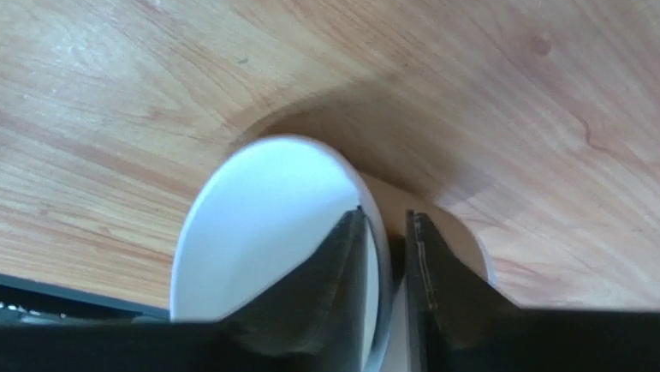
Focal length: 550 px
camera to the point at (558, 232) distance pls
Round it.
26 cm
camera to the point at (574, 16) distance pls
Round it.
14 cm
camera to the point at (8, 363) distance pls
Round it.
4 cm
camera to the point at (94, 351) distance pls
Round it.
4 cm
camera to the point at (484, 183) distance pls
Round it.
22 cm
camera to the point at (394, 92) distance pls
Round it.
17 cm
